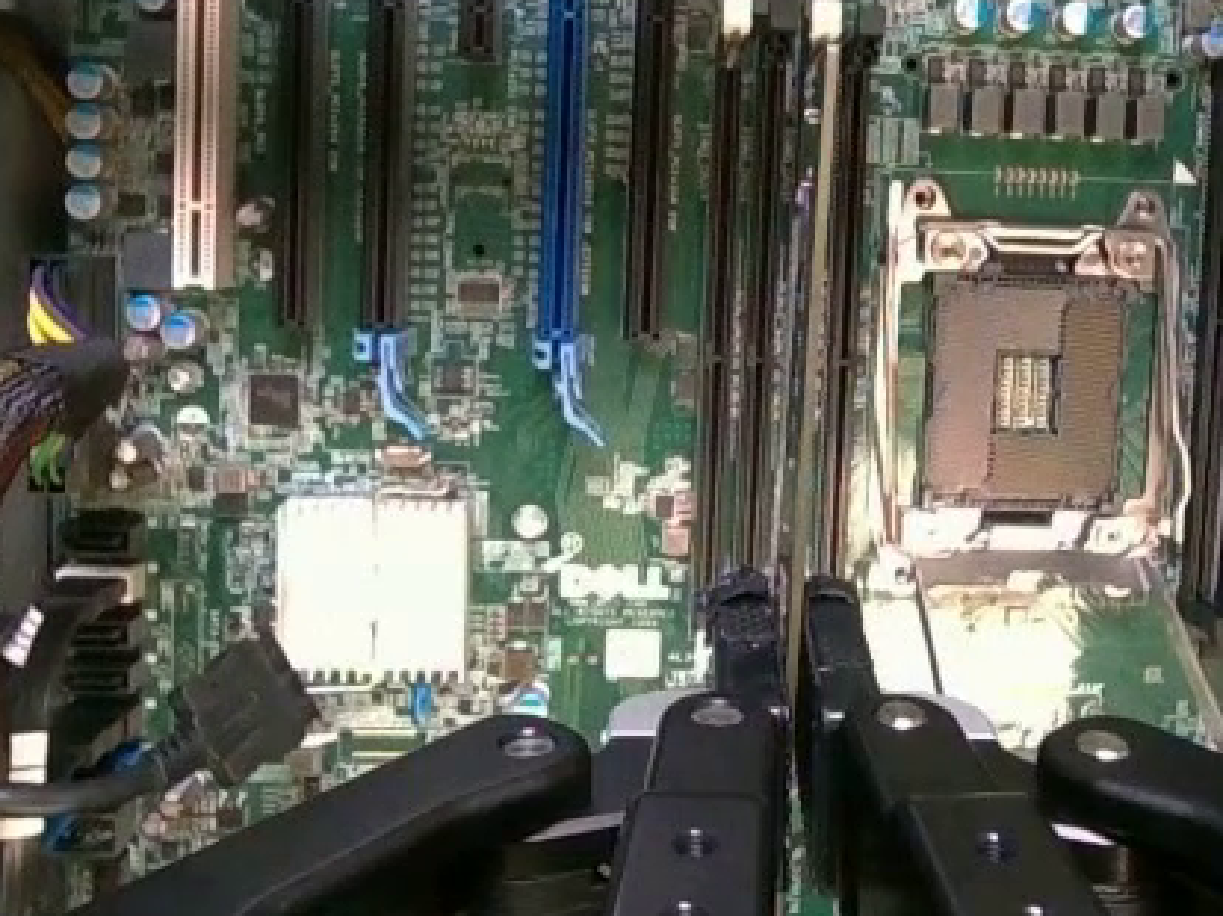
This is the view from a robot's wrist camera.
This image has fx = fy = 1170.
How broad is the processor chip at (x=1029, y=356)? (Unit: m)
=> 0.048 m
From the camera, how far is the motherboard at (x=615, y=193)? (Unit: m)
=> 0.279 m
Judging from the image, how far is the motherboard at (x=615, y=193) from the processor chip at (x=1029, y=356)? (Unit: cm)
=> 10.9 cm
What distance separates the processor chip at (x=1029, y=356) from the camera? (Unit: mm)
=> 288 mm
